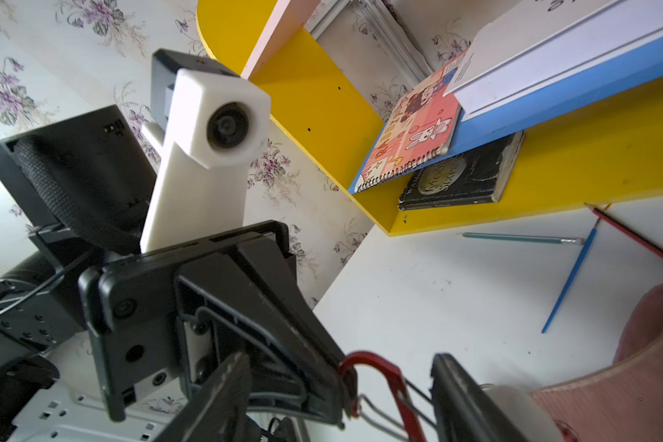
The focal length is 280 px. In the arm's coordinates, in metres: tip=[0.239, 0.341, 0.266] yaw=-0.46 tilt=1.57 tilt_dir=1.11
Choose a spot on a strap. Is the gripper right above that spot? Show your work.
Strap: pixel (642, 330)
Where the gripper would land: (339, 371)
Error right in the picture ≈ 0.107 m
Error up in the picture ≈ 0.102 m
Picture right, in the arm's axes = (cos(yaw), sin(yaw)) = (cos(-0.46), sin(-0.46)) = (0.896, -0.444)
Picture up, in the arm's axes = (-sin(yaw), cos(yaw)) = (0.444, 0.896)
Move = error right * picture right + error up * picture up = 0.107 * (0.896, -0.444) + 0.102 * (0.444, 0.896) = (0.141, 0.044) m
Goal = tip + move = (0.239, 0.341) + (0.141, 0.044) = (0.380, 0.385) m
Distance to move = sqrt(0.141^2 + 0.044^2) = 0.148 m
Lined up (within 0.02 m)? 0.148 >= 0.02, so no
